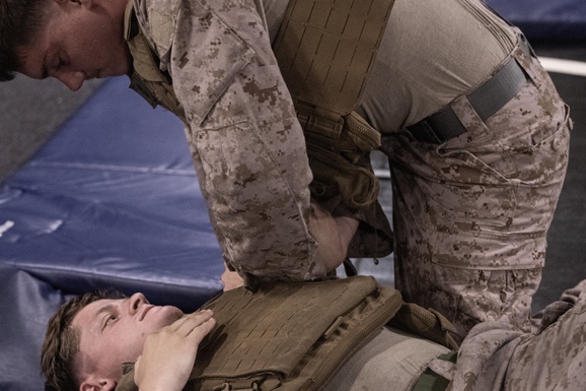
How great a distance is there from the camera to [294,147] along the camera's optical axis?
1840mm

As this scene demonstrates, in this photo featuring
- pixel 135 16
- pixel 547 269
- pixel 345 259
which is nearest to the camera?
pixel 135 16

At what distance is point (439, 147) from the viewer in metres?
2.17

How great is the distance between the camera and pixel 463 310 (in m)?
2.25

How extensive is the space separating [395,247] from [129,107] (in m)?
1.82

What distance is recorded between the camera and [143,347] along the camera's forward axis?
2.12 m

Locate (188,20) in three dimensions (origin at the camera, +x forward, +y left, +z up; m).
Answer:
(1.78, 0.17, 0.29)

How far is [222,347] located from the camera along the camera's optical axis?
2.00 meters

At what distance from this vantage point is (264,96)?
1801 mm

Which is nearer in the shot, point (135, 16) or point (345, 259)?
point (135, 16)

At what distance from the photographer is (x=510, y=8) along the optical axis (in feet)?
14.2

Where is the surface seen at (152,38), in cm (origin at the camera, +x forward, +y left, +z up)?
(184, 24, 27)

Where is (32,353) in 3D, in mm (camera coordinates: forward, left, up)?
(2699, 639, -389)

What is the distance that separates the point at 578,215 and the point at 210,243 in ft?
3.75

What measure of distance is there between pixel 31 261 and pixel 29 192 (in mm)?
469

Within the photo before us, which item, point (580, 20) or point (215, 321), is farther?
point (580, 20)

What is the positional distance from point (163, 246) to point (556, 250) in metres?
1.14

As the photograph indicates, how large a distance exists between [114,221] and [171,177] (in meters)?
0.33

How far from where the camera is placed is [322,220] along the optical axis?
7.11ft

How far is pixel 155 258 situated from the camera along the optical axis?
3003mm

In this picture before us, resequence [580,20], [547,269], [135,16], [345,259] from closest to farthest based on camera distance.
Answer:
[135,16] → [345,259] → [547,269] → [580,20]

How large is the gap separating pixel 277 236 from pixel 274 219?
2.0 inches

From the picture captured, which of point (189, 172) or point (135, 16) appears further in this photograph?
point (189, 172)
